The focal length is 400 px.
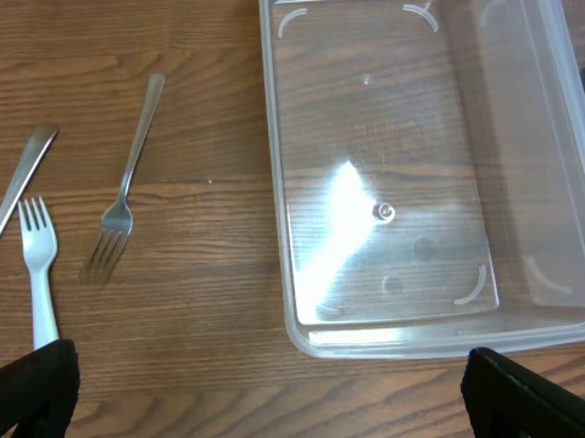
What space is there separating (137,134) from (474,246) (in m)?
0.288

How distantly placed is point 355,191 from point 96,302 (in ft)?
0.711

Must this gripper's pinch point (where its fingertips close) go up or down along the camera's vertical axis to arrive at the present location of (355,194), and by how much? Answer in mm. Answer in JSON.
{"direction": "up", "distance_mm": 54}

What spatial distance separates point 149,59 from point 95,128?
0.078m

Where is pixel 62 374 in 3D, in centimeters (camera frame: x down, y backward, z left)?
(3.5, -8.6, 5.2)

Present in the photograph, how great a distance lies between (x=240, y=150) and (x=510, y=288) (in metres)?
0.239

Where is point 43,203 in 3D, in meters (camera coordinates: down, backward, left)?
(-0.012, -0.300, 0.196)

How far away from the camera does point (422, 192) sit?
1.076 ft

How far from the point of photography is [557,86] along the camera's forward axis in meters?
0.252

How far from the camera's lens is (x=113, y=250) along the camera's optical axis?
0.974 ft

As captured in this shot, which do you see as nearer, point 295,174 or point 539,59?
point 539,59

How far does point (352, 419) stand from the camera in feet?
0.927

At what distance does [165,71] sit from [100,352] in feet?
0.769

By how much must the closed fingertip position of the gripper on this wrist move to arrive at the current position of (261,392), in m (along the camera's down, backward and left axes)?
(0.090, -0.187, 0.017)

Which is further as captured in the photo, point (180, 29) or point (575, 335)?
point (180, 29)

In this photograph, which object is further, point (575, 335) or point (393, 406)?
point (393, 406)

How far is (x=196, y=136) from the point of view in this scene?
325 mm

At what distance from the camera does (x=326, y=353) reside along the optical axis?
207 millimetres

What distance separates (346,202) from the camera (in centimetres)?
32.1

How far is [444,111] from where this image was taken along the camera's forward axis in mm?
348

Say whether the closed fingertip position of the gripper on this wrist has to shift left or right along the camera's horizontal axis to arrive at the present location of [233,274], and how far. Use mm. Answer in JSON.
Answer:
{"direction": "left", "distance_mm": 39}

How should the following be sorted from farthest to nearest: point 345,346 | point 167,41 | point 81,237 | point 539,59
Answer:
point 167,41
point 81,237
point 539,59
point 345,346

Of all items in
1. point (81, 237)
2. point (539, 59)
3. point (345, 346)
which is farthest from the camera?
point (81, 237)

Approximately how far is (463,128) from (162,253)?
0.271 m

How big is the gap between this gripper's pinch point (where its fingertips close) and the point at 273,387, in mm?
208

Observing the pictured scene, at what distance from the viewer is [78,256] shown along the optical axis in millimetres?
294

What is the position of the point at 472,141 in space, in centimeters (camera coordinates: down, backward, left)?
(-6.6, -34.2, -15.2)
